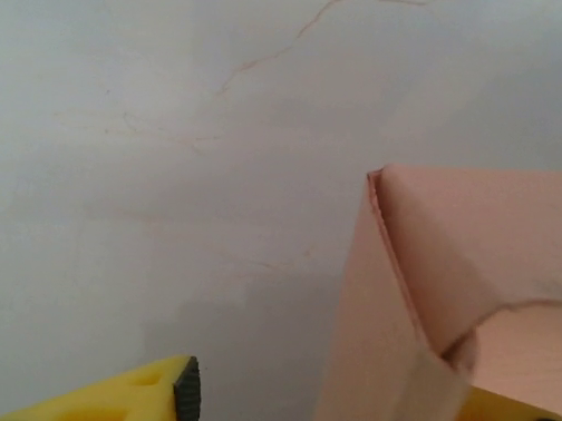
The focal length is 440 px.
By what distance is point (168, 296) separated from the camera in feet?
0.434

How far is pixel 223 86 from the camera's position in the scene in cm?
15.5

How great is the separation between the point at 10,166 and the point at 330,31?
123mm

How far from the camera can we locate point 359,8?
0.578ft

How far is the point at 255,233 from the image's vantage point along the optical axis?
143 mm

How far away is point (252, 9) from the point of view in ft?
0.547

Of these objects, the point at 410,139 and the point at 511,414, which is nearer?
the point at 511,414

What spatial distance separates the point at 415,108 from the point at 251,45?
0.217 feet

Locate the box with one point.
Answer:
(466, 238)

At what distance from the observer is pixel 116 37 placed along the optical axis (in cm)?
15.3

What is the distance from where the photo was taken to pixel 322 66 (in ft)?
0.543

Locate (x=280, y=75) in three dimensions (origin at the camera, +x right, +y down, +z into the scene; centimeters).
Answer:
(0.0, -5.0, 16.1)

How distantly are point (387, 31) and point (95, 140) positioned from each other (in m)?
0.119

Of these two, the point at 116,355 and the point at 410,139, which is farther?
the point at 410,139

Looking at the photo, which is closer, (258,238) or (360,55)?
(258,238)

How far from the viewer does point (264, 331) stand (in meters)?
0.135

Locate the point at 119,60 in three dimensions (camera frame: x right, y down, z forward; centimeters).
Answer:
(-5.6, -5.2, 15.1)

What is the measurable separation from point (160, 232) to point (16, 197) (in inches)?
1.78
